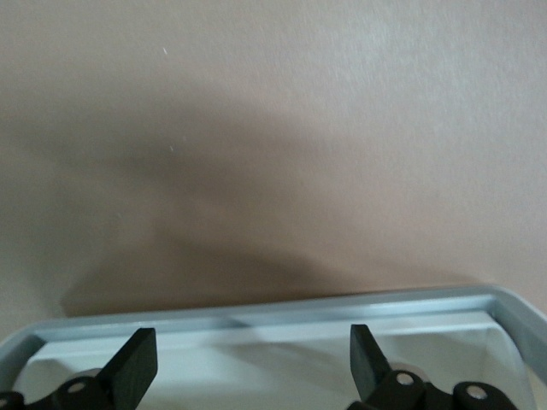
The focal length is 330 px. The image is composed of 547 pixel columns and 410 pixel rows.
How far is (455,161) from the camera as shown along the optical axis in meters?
0.166

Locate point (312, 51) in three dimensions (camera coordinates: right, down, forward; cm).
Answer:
(1.7, -7.3, 15.3)

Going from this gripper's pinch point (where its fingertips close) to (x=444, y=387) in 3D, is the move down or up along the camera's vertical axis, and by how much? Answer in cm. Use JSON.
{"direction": "down", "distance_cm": 3.6}

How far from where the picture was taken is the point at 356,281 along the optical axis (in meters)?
0.192

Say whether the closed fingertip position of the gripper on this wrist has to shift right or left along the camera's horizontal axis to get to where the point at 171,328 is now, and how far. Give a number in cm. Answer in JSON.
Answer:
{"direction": "left", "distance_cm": 5.0}

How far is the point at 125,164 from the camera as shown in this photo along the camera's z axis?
176 mm

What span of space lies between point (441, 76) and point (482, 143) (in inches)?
1.56

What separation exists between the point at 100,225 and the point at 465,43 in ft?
0.685

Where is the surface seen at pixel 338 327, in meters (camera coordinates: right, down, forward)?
(0.034, 0.065, 0.180)

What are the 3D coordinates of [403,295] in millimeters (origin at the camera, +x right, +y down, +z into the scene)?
(72, 49, 187)

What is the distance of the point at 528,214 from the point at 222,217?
16.3cm

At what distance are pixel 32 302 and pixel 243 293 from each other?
0.137 metres

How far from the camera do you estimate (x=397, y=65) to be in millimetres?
153

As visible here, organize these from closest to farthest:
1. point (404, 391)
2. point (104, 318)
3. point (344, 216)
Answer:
1. point (404, 391)
2. point (344, 216)
3. point (104, 318)

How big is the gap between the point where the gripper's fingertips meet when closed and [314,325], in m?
0.037

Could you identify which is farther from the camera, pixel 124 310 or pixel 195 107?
pixel 124 310

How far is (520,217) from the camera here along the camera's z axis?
6.86 inches

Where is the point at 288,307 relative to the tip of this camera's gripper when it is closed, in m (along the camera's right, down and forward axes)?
(0.017, -0.006, 0.025)

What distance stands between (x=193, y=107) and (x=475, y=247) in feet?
0.552

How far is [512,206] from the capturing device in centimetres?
17.3

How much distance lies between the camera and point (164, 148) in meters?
0.172

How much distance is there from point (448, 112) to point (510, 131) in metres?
0.033

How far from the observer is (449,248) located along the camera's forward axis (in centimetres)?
18.2

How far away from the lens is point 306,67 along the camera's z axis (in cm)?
15.6

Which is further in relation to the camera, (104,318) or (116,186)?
(104,318)

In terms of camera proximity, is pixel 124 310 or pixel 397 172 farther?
pixel 124 310

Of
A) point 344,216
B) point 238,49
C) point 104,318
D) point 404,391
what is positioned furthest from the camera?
point 104,318
